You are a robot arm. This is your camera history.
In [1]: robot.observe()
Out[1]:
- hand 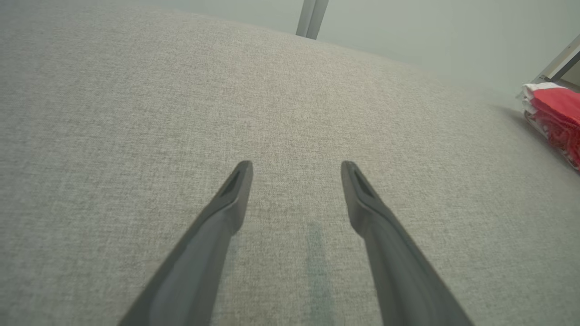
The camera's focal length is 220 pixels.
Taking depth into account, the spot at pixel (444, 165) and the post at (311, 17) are 595 mm apart.
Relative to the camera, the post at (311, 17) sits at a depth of 629 mm.
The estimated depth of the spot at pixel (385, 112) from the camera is 232 mm.
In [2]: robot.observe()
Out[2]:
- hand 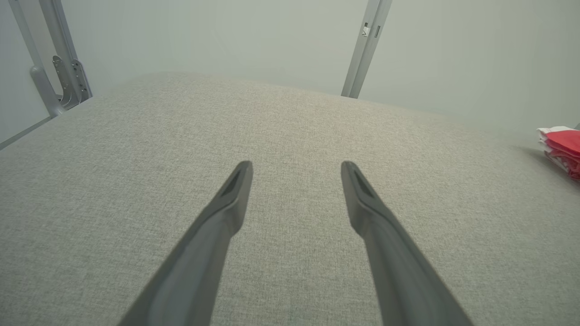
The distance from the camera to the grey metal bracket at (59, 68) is 747 mm.
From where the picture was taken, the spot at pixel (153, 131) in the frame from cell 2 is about 277 mm away.
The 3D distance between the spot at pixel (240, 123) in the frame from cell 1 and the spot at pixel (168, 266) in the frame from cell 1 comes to 124 mm.
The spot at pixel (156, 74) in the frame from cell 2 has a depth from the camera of 457 mm.
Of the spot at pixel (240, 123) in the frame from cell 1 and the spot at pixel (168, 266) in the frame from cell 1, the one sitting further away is the spot at pixel (240, 123) in the frame from cell 1.
